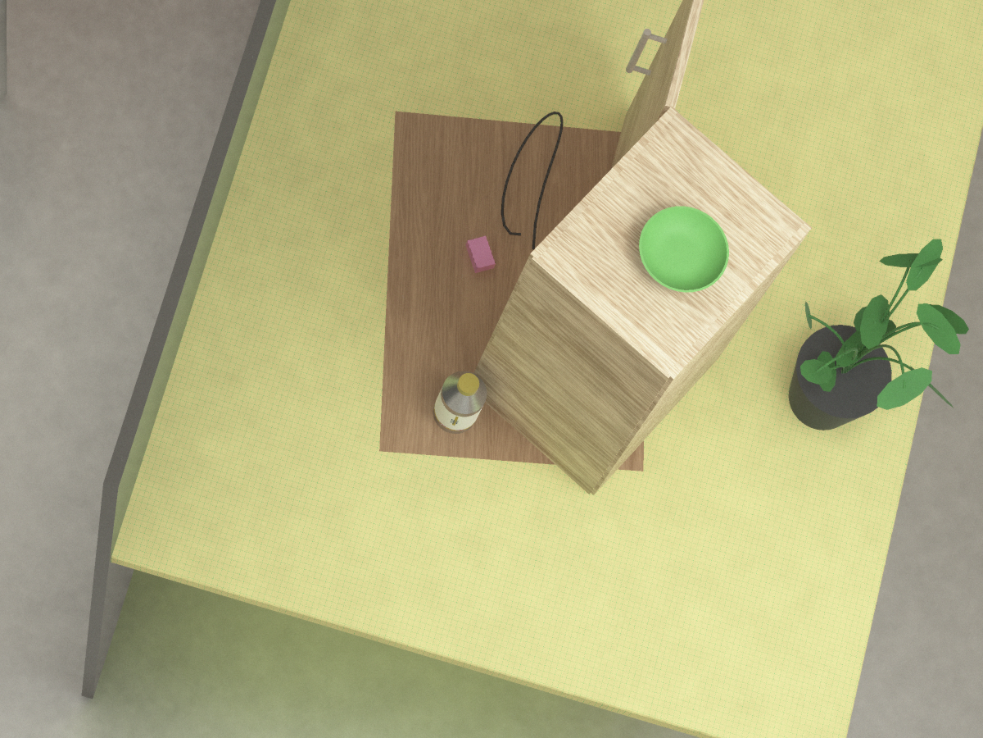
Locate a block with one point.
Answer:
(480, 254)

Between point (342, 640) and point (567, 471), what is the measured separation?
96.0 centimetres

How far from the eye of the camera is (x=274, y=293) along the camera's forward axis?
4240mm

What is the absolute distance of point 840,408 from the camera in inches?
164.62

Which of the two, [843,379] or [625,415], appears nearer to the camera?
[625,415]

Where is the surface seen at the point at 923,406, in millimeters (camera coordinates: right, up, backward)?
(795, -69, -5345)

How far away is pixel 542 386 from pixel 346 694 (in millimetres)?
1161

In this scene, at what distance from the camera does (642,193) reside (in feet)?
12.406

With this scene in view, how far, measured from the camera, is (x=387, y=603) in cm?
412.0

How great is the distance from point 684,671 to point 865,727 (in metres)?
1.071

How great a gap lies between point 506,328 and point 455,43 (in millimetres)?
628

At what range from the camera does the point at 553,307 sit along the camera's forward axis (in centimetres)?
379.9

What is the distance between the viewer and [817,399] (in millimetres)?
4180

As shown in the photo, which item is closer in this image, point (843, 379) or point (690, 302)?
point (690, 302)

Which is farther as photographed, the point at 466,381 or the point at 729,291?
the point at 466,381

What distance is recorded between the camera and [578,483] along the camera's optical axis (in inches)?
165.89

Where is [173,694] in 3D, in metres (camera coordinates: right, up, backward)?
(-0.544, -0.556, -4.963)

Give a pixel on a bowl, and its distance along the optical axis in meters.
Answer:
(684, 248), 3.761 meters

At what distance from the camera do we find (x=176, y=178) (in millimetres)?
5259
